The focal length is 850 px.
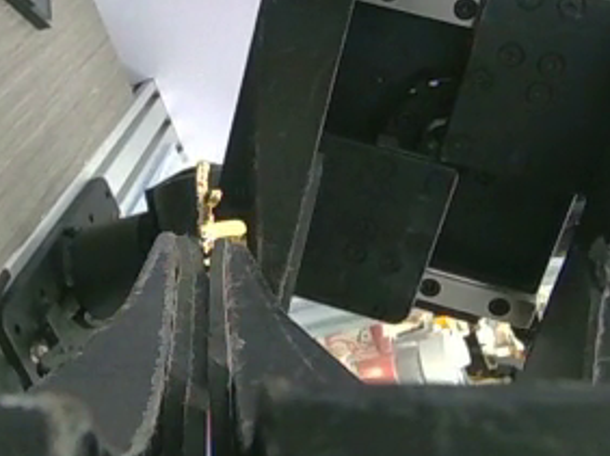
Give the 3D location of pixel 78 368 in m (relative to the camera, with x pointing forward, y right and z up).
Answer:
(0.088, -0.024, -0.015)

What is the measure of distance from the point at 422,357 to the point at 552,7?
73.5 centimetres

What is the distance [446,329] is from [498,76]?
73.3 centimetres

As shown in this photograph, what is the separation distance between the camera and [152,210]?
0.524 meters

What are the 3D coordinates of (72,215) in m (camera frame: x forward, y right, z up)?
(0.577, -0.161, 0.009)

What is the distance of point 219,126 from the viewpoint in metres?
0.824

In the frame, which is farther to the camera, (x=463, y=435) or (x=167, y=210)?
(x=167, y=210)

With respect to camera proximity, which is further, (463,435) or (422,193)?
(422,193)

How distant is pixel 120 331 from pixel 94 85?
2.032 ft

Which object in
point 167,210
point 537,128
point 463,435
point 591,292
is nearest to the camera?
point 463,435

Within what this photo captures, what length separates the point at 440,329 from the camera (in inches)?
36.59

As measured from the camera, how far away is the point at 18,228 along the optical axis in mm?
519

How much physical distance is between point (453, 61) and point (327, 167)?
4.5 centimetres

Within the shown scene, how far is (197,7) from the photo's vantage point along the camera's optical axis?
756 mm

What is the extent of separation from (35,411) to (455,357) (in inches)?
35.80

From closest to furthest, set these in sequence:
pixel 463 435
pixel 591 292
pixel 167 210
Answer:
pixel 463 435 < pixel 591 292 < pixel 167 210

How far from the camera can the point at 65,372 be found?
0.088 metres

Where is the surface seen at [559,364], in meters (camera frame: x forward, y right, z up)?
(0.203, 0.057, -0.031)

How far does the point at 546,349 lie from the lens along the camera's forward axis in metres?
0.214

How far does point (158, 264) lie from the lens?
12.6 centimetres

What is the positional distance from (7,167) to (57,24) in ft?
0.563

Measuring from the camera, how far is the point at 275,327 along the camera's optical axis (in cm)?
10.2
